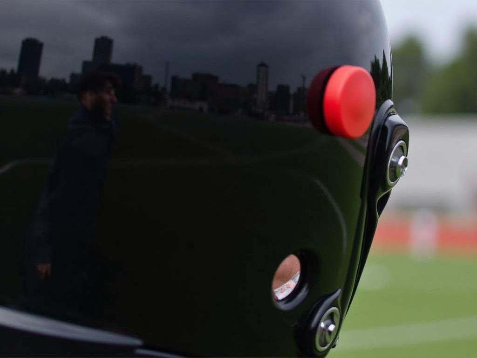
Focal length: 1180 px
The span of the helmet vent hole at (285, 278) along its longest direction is 1.7 cm.
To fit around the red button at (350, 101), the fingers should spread 2.4 cm.
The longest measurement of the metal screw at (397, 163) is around 1.7 cm.
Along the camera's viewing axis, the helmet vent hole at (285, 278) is 41.4 cm out.
